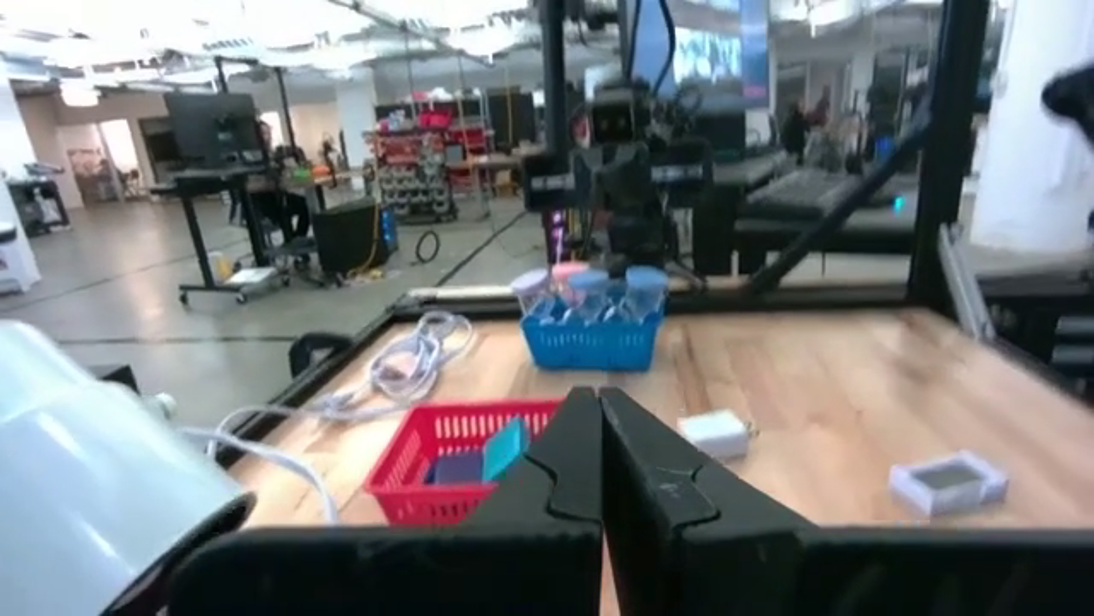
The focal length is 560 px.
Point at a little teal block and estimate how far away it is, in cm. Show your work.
Pixel: (506, 445)
Endpoints: (483, 470), (526, 424)
Span in pixels = √((526 − 483)² + (470 − 424)²) = 63 px
Real span ≈ 4.5 cm
Depth = focal length × real span / span in pixels = 560 × 4.5 / 63 = 40.0 cm
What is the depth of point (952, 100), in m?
0.640
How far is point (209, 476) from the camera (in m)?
0.287
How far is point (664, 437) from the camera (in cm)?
8.2
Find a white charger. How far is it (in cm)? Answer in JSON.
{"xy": [715, 430], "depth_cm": 43.3}
